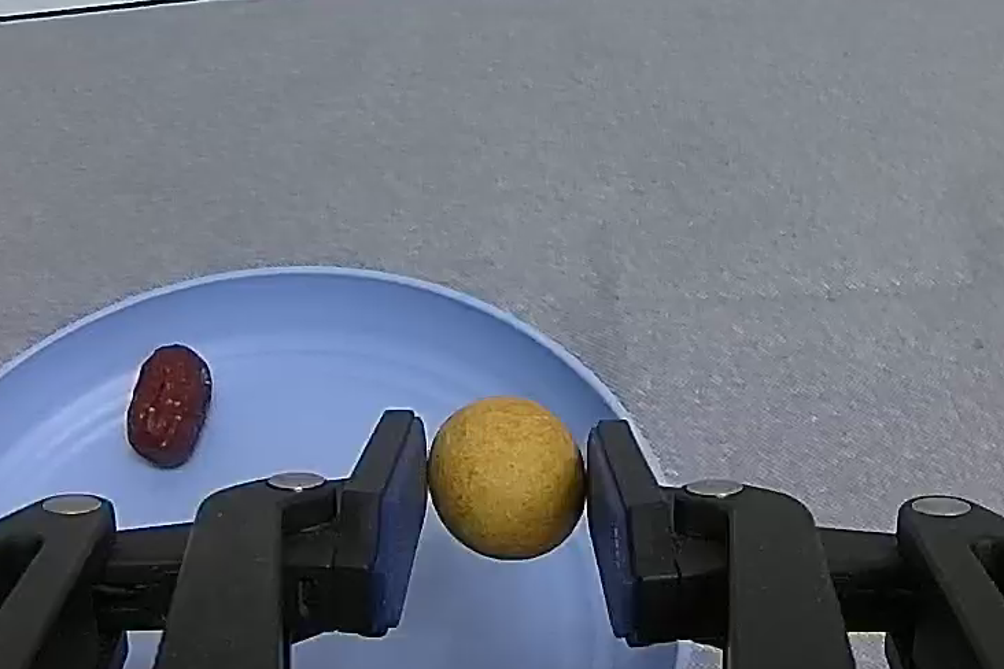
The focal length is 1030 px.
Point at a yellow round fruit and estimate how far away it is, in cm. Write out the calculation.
Pixel: (502, 479)
Edge pixels: (506, 396), (506, 560)
Size in pixels = 560 - 396 = 164 px
True size ≈ 2.3 cm
Depth = focal length × true size / size in pixels = 1030 × 2.3 / 164 = 14.4 cm
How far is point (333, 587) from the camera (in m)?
0.096
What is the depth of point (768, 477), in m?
0.254
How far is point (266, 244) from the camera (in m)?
0.338
